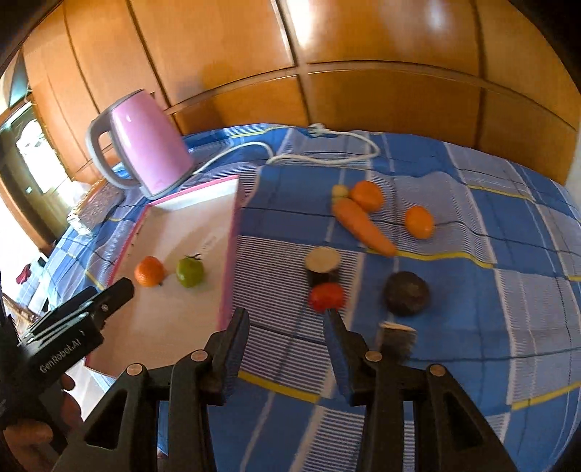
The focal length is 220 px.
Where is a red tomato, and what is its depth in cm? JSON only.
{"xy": [327, 295], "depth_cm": 18.1}
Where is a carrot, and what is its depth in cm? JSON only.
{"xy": [348, 212], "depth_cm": 23.9}
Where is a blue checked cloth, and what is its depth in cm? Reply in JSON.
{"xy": [289, 400], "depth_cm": 14.5}
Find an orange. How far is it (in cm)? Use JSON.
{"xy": [420, 227], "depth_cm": 20.5}
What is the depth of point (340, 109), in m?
0.390
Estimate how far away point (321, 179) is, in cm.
30.7
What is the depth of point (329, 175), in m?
0.308
